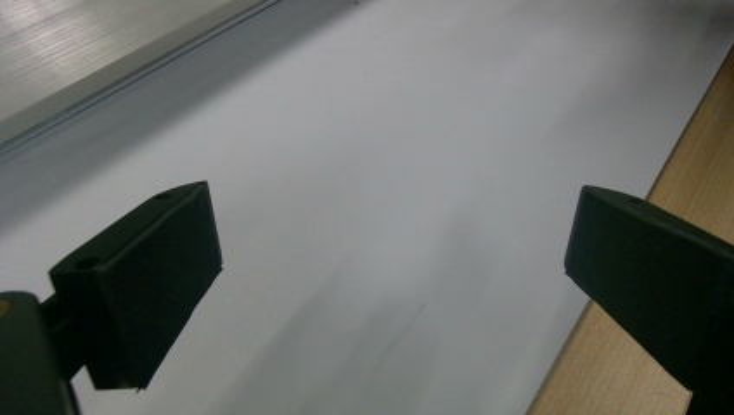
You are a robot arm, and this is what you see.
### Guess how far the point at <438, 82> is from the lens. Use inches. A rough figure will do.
Approx. 8 inches

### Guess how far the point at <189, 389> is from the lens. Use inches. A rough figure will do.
Approx. 5 inches

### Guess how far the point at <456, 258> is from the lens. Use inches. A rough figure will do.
Approx. 6 inches

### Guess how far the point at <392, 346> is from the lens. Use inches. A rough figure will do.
Approx. 5 inches

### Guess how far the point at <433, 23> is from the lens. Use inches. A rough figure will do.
Approx. 9 inches

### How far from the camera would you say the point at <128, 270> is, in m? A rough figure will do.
Approx. 0.07 meters

